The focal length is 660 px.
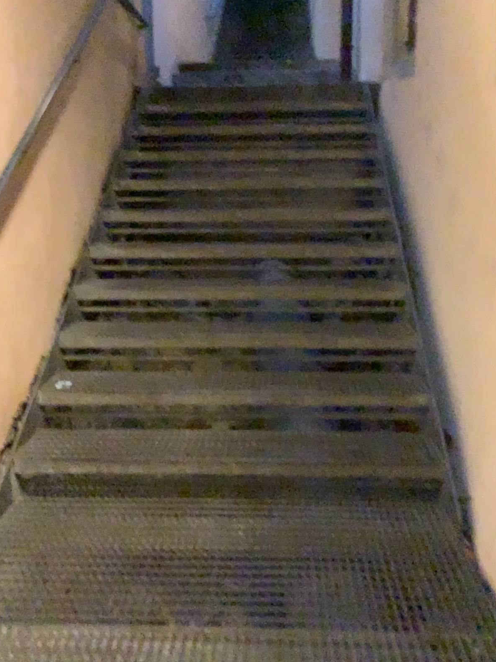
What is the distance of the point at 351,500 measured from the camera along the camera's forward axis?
2.46 m

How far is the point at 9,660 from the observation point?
66.1 inches

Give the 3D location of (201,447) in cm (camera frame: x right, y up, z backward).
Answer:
(-18, -46, -260)

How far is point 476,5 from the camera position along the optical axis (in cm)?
246

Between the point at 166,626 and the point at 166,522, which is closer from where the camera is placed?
the point at 166,626

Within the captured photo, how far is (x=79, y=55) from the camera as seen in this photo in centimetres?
352

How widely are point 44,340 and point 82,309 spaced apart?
364 mm

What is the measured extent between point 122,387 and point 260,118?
259cm

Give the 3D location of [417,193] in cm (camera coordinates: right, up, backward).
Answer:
(89, 73, -347)

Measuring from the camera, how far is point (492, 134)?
2303 millimetres

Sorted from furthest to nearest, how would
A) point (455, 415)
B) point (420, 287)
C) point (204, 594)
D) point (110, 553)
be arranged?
1. point (420, 287)
2. point (455, 415)
3. point (110, 553)
4. point (204, 594)

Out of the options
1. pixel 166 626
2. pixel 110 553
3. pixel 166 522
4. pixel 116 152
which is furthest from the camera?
pixel 116 152

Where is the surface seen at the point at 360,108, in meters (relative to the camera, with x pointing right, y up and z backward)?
(0.82, 1.60, -4.74)

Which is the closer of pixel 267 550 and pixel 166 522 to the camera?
pixel 267 550

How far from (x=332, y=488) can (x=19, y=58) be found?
2146 mm

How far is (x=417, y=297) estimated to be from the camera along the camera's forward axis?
340 cm

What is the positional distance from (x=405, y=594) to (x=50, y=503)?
132 cm

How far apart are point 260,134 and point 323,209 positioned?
3.39 ft

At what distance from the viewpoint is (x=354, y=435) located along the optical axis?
8.73 feet

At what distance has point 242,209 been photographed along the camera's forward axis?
3683 millimetres

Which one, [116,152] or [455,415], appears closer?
[455,415]

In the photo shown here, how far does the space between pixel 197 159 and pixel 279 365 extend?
5.27 feet

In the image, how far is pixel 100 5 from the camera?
3.98m
